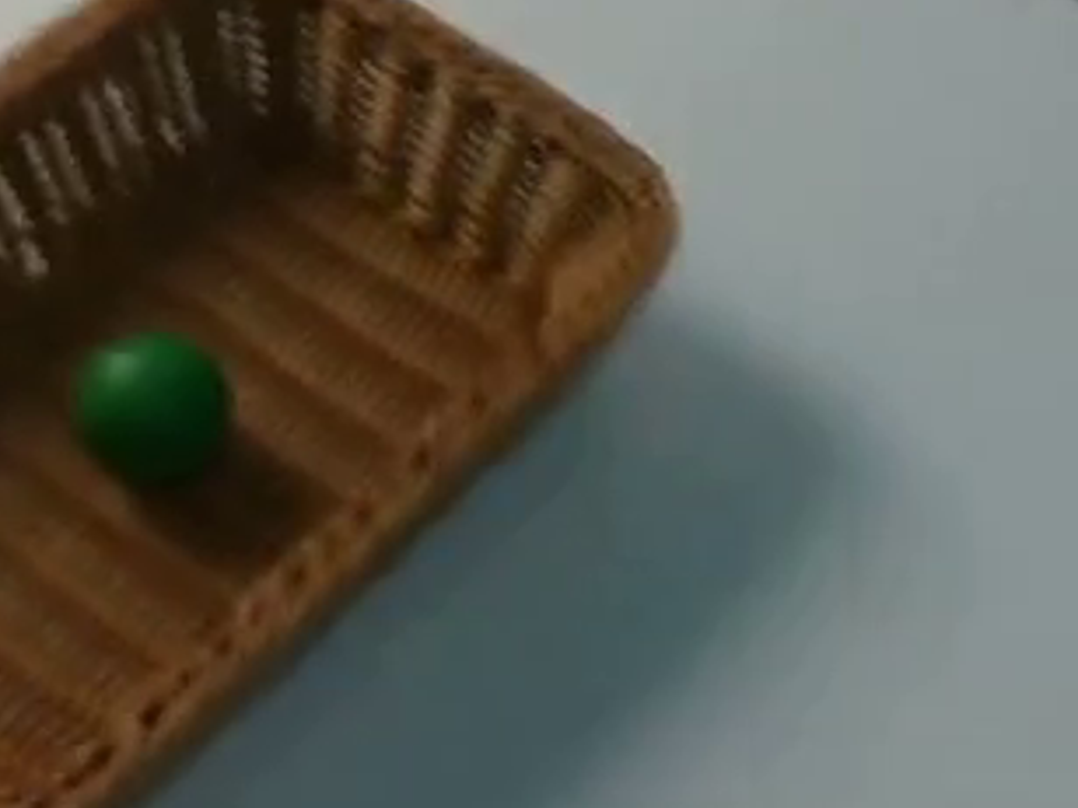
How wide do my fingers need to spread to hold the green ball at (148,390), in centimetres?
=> 4.3 centimetres
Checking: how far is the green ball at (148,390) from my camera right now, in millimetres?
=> 599 millimetres
